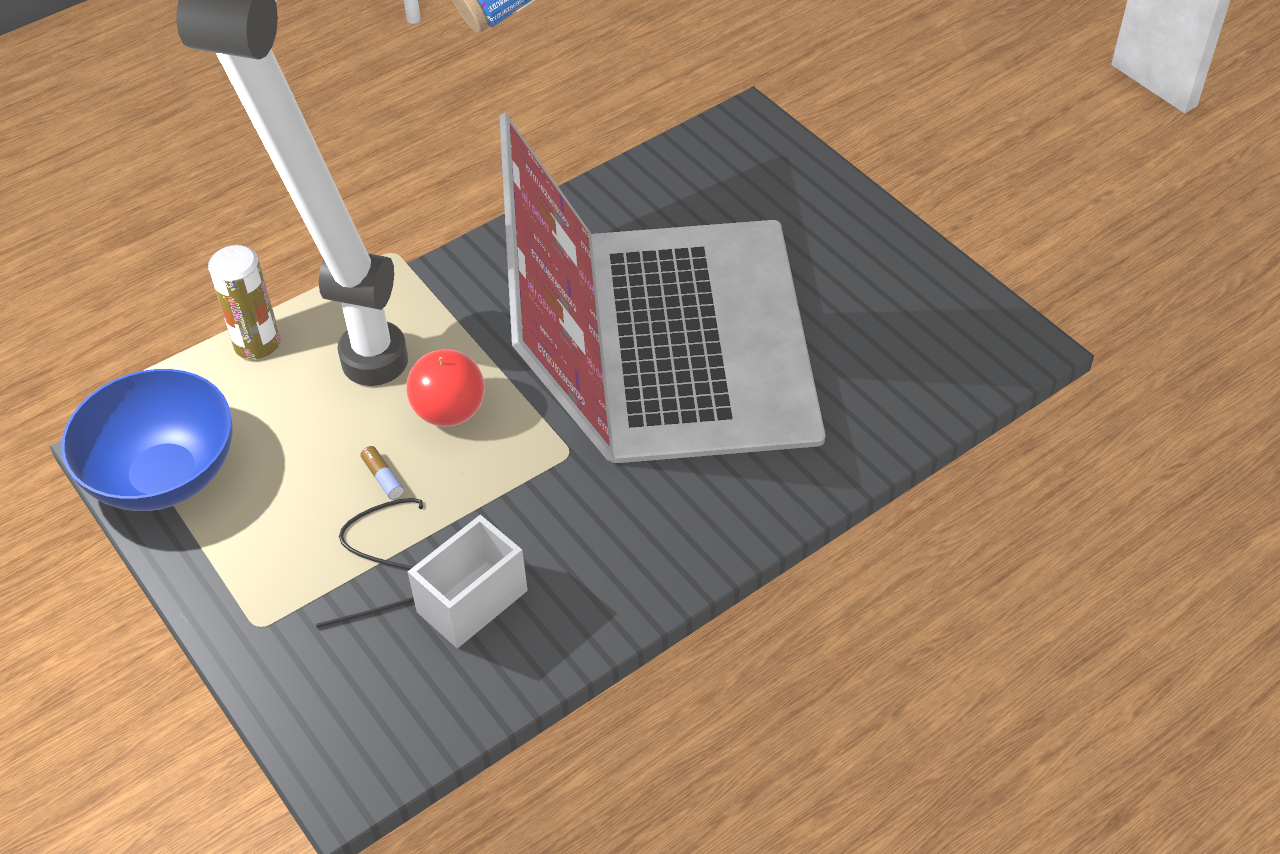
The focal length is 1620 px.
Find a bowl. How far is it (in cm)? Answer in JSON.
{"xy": [148, 439], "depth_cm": 173.8}
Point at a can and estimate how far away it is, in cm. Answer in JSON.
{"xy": [244, 302], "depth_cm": 174.1}
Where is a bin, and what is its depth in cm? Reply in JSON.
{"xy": [460, 572], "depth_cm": 160.9}
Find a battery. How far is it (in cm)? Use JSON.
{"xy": [382, 472], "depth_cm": 168.9}
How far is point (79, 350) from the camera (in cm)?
271.8
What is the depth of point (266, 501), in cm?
169.0
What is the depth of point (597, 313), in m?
1.830
